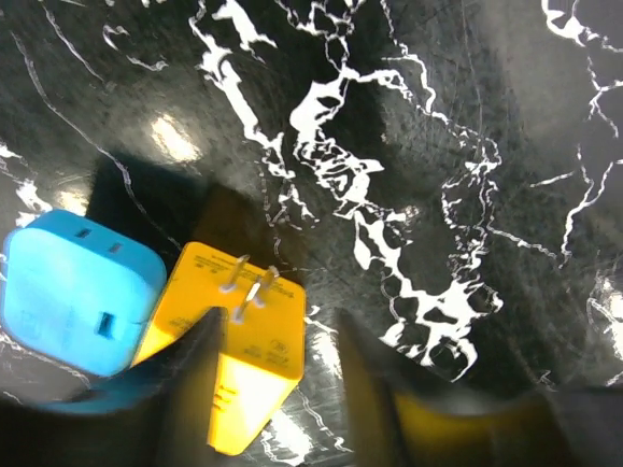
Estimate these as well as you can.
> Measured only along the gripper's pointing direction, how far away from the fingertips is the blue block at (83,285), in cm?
~1.4 cm.
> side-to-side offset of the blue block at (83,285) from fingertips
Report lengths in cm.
Left: 7.3 cm.
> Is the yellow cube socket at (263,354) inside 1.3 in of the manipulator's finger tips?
Yes.
